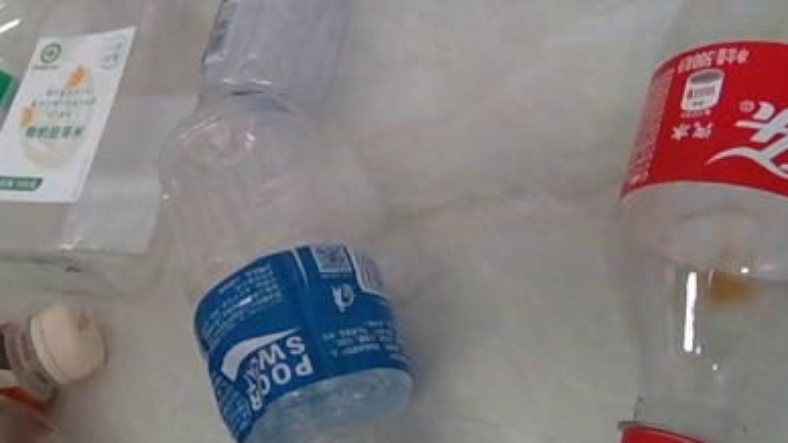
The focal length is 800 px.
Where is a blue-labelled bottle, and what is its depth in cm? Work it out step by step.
Position in the image: (269, 210)
Edges: (202, 350), (389, 302)
Apparent span = sqrt((389 - 202)^2 + (350 - 302)^2) = 193 px
Real span: about 6.3 cm
Depth = focal length * real span / apparent span = 800 * 6.3 / 193 = 26.1 cm
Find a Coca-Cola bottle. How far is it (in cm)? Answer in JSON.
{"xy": [746, 192], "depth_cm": 20.4}
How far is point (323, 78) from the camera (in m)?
0.33
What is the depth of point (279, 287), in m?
0.25
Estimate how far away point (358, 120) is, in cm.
34.4
